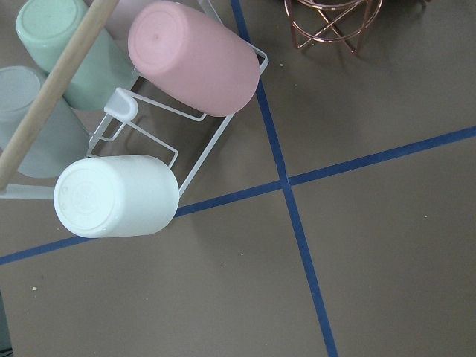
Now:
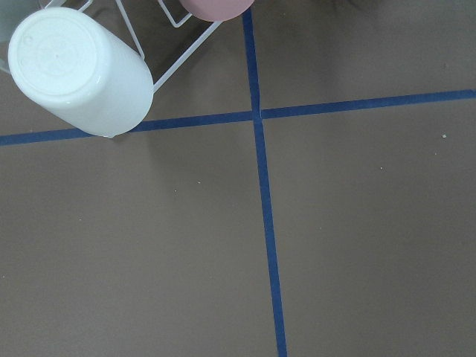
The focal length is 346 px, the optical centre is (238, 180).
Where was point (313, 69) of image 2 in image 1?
[333, 129]
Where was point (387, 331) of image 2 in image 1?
out of view
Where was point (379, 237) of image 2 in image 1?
[438, 290]
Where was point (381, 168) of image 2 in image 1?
[425, 216]
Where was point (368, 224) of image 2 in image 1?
[422, 278]
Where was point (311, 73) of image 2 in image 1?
[331, 133]
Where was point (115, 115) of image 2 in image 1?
[144, 225]
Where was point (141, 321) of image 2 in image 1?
out of view
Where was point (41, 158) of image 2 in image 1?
[110, 249]
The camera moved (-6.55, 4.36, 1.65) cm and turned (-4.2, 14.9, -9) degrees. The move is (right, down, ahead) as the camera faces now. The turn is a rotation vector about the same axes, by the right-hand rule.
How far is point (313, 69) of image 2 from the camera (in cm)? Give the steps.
Match in image 1: (333, 129)
Lens distortion: small
With the camera's turn undone = (333, 129) rotated by (4.2, -14.9, 9) degrees = (250, 113)
Shift in x = 250 - 313 = -63 px
Pixels from centre = 250 - 238 = 12 px
Depth = (focal length × move right - pixels from centre × move ahead) / shift = (346 × (-6.55) - 12 × 1.65) / (-63) = (-2266.3 - 19.8) / (-63) = -2286.1 / (-63) = 36.3 cm
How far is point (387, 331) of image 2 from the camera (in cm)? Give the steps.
Match in image 1: out of view, so can't triangulate
Depth ≈ 37.3 cm
